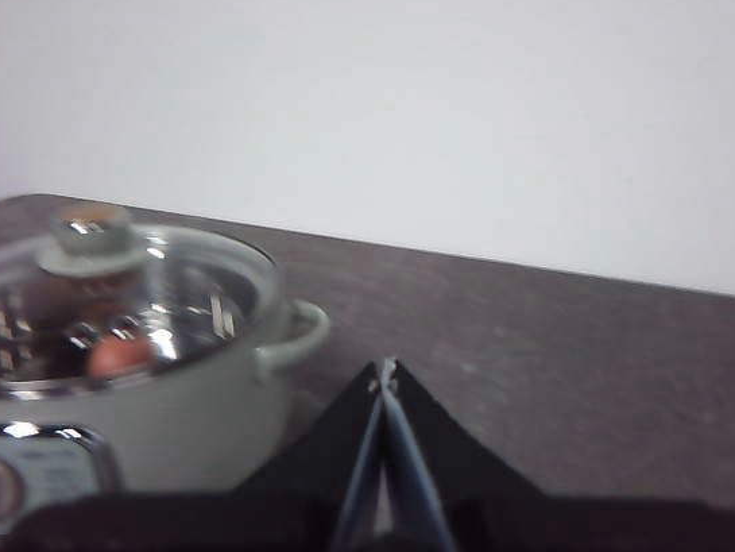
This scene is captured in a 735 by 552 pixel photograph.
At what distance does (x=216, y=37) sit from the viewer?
0.850 meters

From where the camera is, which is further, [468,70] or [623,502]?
[468,70]

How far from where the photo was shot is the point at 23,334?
480 millimetres

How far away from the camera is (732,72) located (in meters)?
0.657

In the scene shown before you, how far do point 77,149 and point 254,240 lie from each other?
36.4 centimetres

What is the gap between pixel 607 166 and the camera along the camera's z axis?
742 mm

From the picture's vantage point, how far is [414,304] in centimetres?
71.4

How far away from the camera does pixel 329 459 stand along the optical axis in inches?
3.47

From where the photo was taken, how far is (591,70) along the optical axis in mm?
706

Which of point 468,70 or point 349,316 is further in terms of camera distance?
point 468,70

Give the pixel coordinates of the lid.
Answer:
(111, 304)

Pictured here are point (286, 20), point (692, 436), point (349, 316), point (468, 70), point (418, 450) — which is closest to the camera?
point (418, 450)

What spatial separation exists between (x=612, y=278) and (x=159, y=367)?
2.036 feet

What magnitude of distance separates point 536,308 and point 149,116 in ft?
2.116

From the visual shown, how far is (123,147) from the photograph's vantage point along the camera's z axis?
979 mm

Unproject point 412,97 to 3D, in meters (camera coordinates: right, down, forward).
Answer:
(0.059, -0.235, 0.792)

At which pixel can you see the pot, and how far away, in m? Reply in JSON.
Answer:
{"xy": [186, 416], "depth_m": 0.355}

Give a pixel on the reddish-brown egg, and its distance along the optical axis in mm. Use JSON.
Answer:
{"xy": [122, 355], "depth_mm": 446}

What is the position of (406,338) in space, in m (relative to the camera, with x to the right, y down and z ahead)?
(0.042, 0.066, 0.647)

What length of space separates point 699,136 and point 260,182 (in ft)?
1.942
